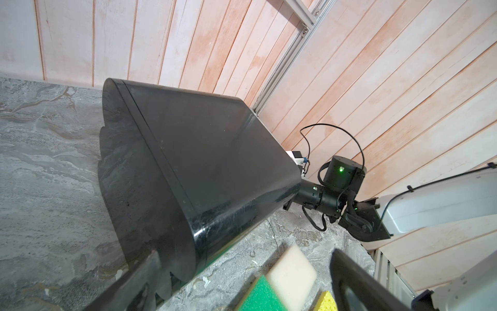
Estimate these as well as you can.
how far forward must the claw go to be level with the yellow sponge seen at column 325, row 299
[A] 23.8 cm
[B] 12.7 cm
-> [B]
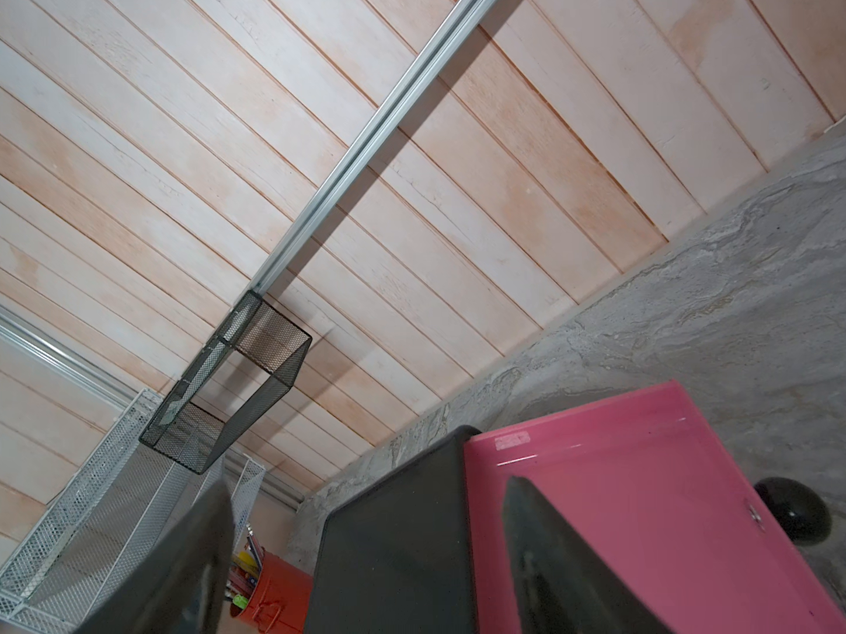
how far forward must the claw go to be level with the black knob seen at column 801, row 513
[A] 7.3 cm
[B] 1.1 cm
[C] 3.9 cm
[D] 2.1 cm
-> [A]
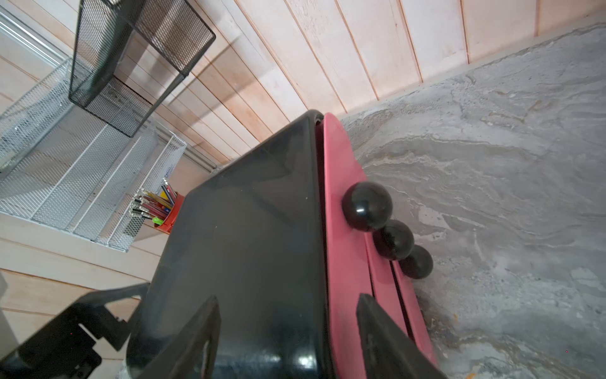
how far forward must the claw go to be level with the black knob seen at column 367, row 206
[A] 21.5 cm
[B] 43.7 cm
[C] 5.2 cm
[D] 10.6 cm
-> [C]
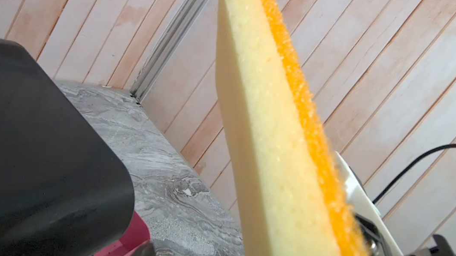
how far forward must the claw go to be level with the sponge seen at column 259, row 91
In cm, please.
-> 0.7 cm
